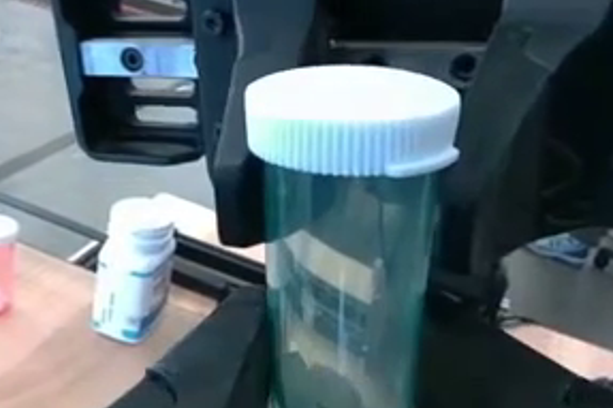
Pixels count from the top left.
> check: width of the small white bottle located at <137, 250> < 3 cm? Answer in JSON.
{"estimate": false}
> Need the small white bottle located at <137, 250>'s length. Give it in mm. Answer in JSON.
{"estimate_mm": 90}
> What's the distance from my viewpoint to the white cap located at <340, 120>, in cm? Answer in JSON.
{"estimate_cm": 8.0}
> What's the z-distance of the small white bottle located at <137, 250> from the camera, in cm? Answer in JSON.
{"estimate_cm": 42.1}
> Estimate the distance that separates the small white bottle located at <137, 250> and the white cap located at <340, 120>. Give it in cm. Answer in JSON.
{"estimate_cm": 35.7}
